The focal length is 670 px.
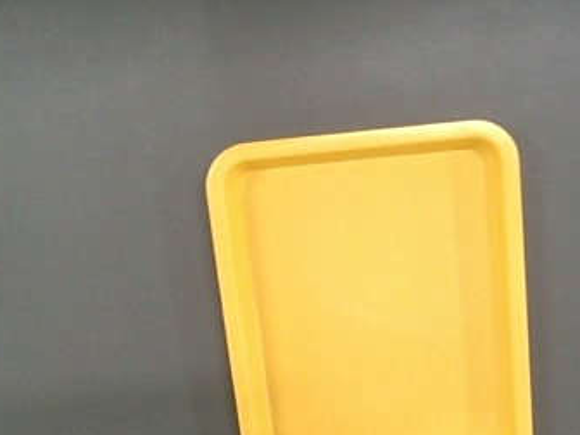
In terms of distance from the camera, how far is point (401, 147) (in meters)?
0.574

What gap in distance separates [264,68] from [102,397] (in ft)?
1.123

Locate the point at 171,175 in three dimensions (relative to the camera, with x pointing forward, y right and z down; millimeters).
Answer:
(614, -104, -36)

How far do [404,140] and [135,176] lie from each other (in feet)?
0.792

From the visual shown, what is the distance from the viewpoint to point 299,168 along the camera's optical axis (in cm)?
59.9

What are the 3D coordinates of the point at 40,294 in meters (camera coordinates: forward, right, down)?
(0.634, -0.231, 0.073)

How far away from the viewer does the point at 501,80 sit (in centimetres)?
58.1

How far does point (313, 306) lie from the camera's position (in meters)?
0.608

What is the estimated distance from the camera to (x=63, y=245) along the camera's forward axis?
628 millimetres

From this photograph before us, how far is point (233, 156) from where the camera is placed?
0.574m

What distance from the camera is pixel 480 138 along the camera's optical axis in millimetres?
563

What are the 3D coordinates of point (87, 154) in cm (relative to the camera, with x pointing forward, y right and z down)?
(61.9, -18.0, -5.4)

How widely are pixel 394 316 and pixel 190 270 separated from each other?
0.628 feet

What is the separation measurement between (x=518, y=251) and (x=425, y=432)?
19.4 centimetres

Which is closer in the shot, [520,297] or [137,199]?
[520,297]

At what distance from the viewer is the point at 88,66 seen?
2.008 feet

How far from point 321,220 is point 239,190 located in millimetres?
77

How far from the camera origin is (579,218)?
58.5 cm

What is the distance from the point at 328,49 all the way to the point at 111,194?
0.761 ft

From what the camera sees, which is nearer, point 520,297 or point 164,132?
point 520,297

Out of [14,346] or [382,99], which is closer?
[382,99]
